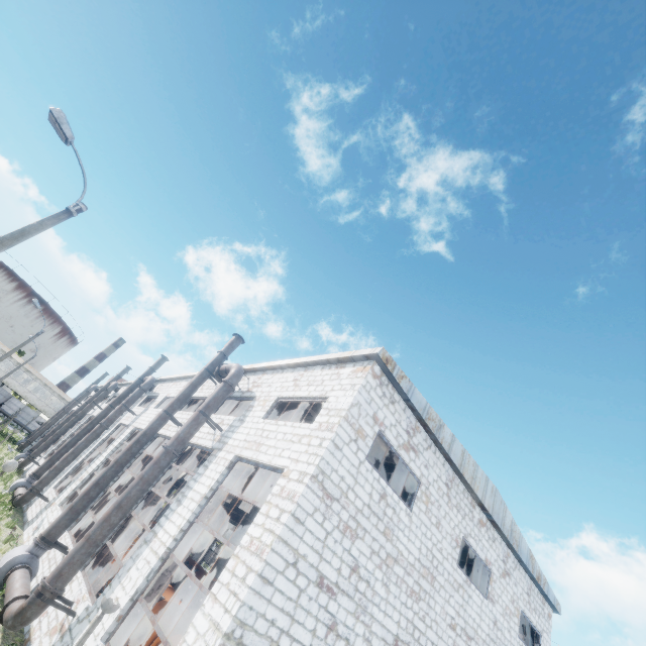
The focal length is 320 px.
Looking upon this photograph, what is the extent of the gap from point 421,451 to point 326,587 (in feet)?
17.3

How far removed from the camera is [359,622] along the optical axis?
837cm

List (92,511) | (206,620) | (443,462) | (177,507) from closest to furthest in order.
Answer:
1. (206,620)
2. (177,507)
3. (443,462)
4. (92,511)

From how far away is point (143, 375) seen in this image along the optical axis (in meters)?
27.1

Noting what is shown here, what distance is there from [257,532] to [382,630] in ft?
15.8

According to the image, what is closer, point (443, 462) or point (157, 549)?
point (157, 549)

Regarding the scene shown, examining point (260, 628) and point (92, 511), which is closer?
point (260, 628)

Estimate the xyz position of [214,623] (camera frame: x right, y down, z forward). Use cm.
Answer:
(-217, 599, 645)

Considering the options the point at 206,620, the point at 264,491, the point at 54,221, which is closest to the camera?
the point at 206,620

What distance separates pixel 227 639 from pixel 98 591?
14697 mm

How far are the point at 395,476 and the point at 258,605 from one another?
1205 centimetres

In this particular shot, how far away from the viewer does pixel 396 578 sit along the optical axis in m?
9.53

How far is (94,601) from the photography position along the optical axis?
948 cm

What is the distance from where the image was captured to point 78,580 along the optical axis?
1055 cm

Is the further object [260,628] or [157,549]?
[157,549]

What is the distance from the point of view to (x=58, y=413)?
4353 centimetres

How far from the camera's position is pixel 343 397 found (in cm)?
989

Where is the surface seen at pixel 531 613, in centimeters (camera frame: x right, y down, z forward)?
(985, 1372, 1527)

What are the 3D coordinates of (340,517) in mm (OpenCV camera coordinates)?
(465, 5118, 8508)

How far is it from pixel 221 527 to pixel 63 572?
105ft

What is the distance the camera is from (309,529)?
7.80 metres

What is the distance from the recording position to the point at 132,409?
25.0m

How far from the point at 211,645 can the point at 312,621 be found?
243cm
